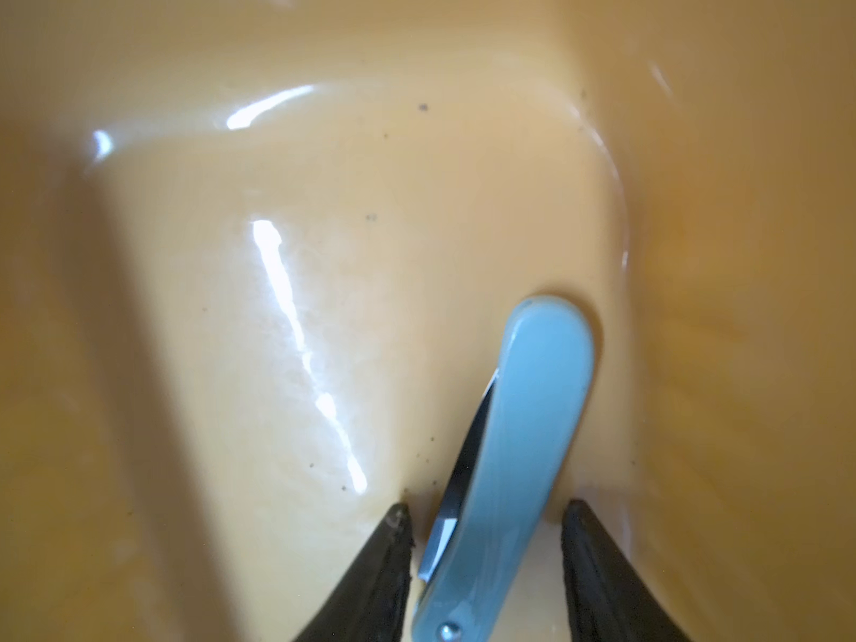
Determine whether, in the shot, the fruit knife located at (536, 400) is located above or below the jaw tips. Above.
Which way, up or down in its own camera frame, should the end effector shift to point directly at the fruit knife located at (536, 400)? Up.
